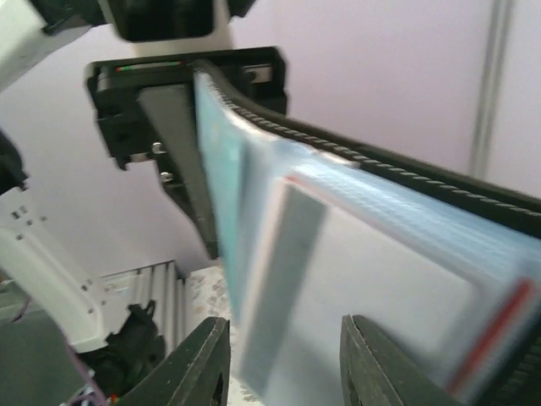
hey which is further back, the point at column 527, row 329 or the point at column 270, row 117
The point at column 270, row 117

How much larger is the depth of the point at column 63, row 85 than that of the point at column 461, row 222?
Approximately 52.1 cm

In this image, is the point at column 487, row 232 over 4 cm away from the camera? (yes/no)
Yes

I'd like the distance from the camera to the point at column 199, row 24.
Approximately 15.4 cm

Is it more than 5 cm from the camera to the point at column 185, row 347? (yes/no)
Yes

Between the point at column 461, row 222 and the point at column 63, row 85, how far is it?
Approximately 66.9 cm

